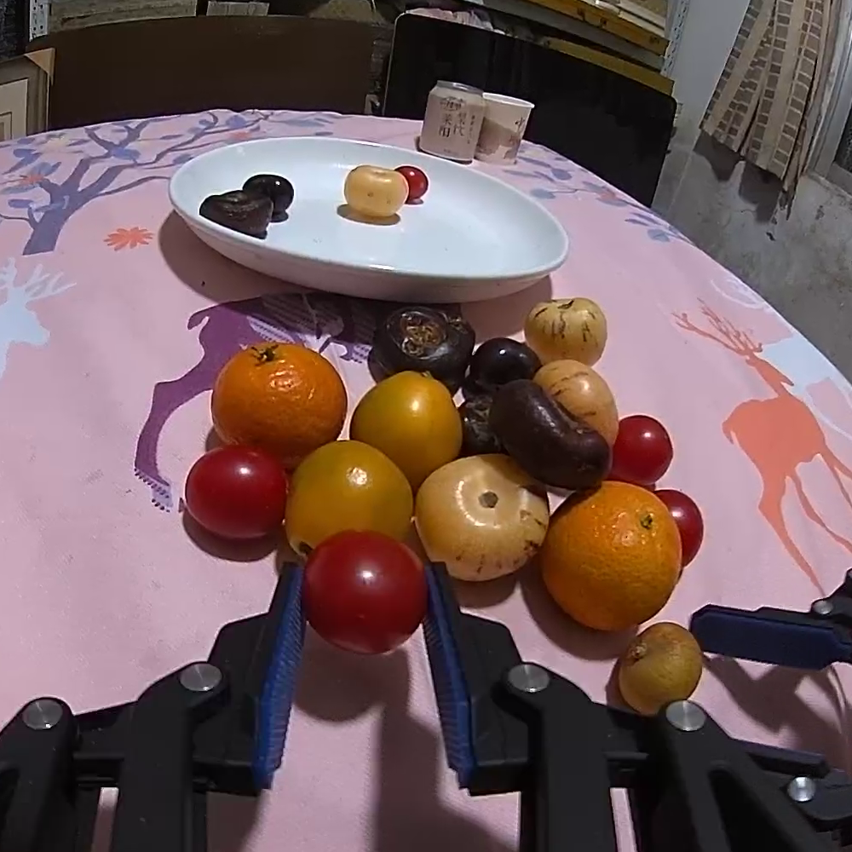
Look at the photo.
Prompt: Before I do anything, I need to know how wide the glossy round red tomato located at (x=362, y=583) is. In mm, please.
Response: About 27 millimeters, judging by the image.

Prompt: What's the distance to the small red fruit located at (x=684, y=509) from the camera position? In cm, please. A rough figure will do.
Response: Estimated at 16 centimeters.

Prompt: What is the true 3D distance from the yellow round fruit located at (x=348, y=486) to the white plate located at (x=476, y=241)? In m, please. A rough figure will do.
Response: Looks like 0.26 meters.

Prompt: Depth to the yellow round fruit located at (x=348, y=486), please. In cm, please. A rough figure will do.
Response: Maybe 14 centimeters.

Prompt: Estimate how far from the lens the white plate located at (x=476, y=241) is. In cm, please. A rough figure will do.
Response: Roughly 34 centimeters from the viewpoint.

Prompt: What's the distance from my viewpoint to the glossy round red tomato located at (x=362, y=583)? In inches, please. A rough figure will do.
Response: Close to 4 inches.

